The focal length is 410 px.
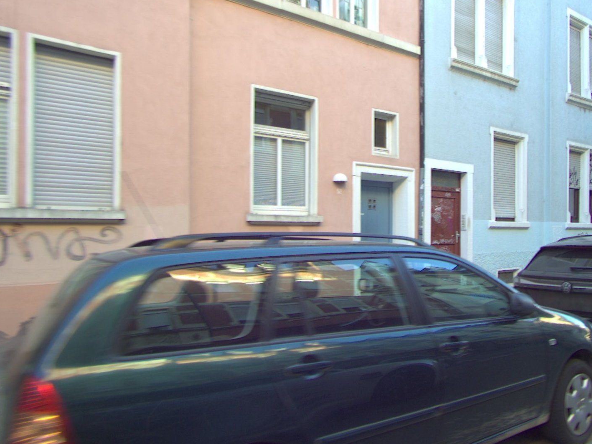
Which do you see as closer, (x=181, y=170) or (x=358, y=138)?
(x=181, y=170)

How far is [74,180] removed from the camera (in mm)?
5323

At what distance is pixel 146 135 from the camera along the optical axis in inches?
219

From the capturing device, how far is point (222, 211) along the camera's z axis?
6.22 meters

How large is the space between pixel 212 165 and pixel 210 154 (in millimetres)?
161

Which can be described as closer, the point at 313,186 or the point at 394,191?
the point at 313,186

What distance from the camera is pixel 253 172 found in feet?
22.2

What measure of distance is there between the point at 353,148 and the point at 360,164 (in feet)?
1.04

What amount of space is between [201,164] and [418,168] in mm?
4253

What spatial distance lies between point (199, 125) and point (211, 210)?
1.20 meters

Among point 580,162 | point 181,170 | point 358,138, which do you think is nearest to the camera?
point 181,170

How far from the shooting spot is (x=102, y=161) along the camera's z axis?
5.46 meters

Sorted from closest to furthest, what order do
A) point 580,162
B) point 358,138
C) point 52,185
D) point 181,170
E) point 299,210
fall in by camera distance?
point 52,185 < point 181,170 < point 299,210 < point 358,138 < point 580,162

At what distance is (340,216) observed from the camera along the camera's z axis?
7207 mm

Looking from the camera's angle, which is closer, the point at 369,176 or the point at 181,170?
the point at 181,170

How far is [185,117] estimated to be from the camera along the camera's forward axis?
19.3 feet

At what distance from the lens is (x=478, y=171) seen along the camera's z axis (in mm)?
9089

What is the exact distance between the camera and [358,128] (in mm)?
7402

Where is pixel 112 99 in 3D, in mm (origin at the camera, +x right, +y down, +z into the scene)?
(-2290, -1474, 5342)

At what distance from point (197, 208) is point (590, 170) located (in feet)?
38.2

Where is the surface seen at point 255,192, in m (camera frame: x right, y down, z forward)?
(-0.65, -0.46, 6.82)

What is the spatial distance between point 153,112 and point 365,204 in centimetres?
422

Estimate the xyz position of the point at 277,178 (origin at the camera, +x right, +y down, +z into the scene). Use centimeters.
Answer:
(-30, -70, 687)
